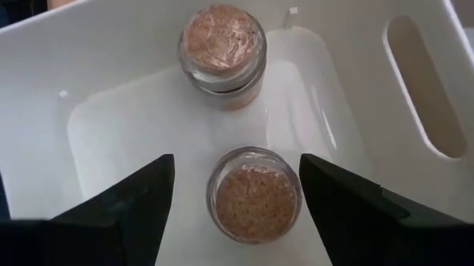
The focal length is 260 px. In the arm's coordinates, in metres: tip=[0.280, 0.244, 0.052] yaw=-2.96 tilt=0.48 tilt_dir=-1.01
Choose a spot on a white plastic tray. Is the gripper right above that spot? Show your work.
White plastic tray: at (34, 66)
Where the gripper would land: (239, 165)
Offset right in the image ~ -0.096 m
Offset up in the image ~ 0.044 m
Image right, in the arm's axes = (cos(yaw), sin(yaw)) = (cos(-2.96), sin(-2.96)) = (-0.984, -0.181)
Image up, in the arm's axes = (-sin(yaw), cos(yaw)) = (0.181, -0.984)
Move = offset right * image right + offset up * image up = -0.096 * (-0.984, -0.181) + 0.044 * (0.181, -0.984) = (0.102, -0.026) m
Goal = tip + move = (0.280, 0.244) + (0.102, -0.026) = (0.382, 0.218) m
Length of the move = sqrt(0.102**2 + (-0.026)**2) = 0.105 m
Lined up (within 0.02 m)? 0.105 >= 0.02, so no
